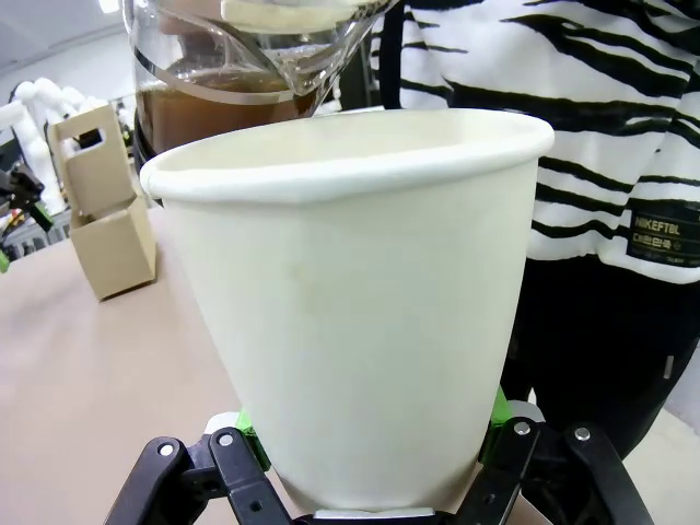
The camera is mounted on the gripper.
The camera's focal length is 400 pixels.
Q: is pixel (x=27, y=288) more distant from the lens than pixel (x=124, y=258)
A: yes
Q: From the camera's point of view, which is nearer: pixel (x=22, y=276) or pixel (x=61, y=68)?
A: Closer: pixel (x=22, y=276)
Q: Pixel (x=47, y=184) further away than pixel (x=370, y=334)?
A: yes
